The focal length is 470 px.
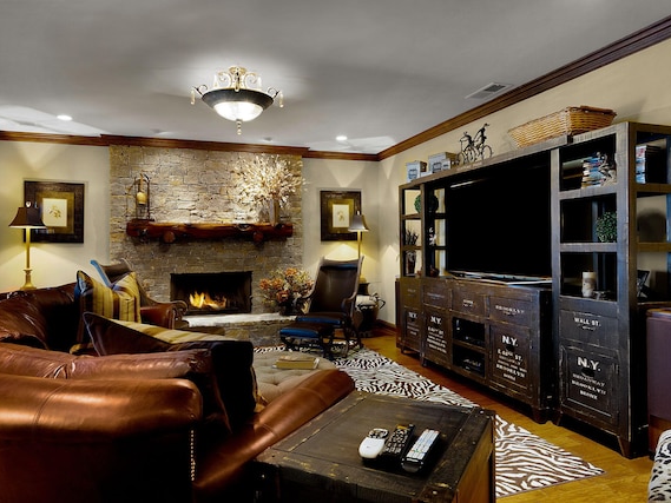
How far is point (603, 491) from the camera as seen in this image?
2310mm

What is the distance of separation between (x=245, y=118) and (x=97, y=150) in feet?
10.5

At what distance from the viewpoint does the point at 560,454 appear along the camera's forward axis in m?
2.74

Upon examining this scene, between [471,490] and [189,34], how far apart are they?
120 inches

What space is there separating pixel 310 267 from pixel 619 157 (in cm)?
461

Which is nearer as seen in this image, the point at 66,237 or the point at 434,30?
the point at 434,30

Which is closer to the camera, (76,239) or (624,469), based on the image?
(624,469)

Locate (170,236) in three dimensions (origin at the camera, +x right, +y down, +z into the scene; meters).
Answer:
(-2.07, -0.19, 5.88)

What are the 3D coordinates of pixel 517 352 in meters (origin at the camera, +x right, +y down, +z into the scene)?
(1.35, 0.75, 3.46)

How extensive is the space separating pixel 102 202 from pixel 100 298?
326cm

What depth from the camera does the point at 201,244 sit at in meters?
6.26

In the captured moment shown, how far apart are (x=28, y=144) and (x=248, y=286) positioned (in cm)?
318

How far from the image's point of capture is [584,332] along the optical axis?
2969 mm

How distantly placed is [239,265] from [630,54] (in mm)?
4884

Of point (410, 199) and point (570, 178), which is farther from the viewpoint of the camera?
point (410, 199)

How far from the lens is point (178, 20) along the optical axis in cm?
289

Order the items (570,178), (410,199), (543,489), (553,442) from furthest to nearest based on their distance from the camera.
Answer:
(410,199) > (570,178) > (553,442) > (543,489)

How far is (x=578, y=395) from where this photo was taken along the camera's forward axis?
3012 millimetres

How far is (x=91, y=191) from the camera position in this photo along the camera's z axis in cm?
591

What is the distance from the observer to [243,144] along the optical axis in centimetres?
636

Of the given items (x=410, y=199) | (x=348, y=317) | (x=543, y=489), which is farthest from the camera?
(x=410, y=199)

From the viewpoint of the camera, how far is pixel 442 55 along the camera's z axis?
11.3ft

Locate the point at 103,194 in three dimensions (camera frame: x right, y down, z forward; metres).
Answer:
(-2.95, -0.72, 5.96)
